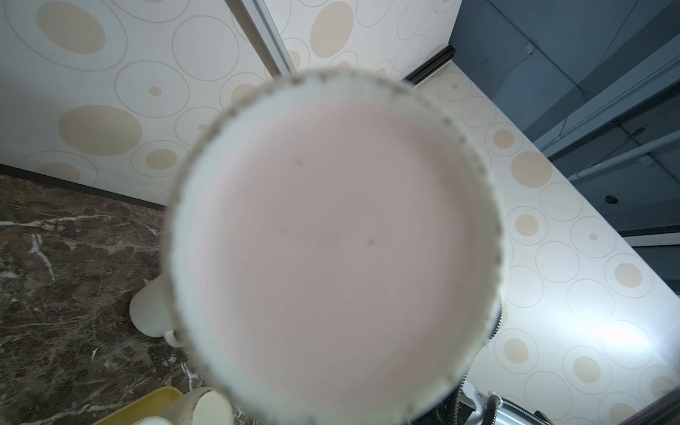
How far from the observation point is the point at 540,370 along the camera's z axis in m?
0.610

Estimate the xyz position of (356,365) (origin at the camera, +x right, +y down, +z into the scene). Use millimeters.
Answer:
(6, 42, 71)

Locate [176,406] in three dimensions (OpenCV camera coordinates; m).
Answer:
(-0.190, 0.214, 0.281)

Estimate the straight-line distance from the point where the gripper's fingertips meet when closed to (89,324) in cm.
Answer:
41.6

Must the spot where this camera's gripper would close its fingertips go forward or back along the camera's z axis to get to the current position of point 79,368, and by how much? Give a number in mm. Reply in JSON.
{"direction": "forward", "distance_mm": 195}

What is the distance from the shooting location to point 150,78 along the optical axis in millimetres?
386

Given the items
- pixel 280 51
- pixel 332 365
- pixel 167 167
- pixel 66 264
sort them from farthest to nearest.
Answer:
pixel 167 167 > pixel 280 51 > pixel 66 264 > pixel 332 365

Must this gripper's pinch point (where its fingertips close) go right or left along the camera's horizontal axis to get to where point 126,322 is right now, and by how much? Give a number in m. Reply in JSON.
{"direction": "left", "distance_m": 0.323}

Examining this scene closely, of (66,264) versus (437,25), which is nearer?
(66,264)

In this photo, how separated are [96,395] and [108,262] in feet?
0.615

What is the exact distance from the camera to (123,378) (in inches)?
12.68

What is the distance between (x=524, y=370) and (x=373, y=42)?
0.871m

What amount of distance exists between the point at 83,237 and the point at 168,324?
188 mm

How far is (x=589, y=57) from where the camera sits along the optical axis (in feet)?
6.685

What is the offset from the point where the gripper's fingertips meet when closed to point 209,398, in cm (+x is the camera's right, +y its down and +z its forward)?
(-16.2, 17.0, 20.8)

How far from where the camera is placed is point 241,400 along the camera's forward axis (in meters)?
0.061

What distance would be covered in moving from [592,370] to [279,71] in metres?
0.996

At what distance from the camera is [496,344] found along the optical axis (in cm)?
63.6

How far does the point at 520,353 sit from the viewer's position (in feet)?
2.047

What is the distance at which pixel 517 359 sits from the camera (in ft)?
2.042

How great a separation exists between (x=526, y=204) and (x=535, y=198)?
0.099 feet

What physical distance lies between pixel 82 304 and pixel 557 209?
1.037 m

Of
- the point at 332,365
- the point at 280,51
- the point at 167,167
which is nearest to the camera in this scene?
the point at 332,365

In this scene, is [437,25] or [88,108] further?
[437,25]

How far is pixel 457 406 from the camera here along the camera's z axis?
26.1cm

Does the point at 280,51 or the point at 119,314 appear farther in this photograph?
the point at 280,51

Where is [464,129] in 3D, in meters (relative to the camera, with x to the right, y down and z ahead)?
(0.403, -0.246, 0.749)
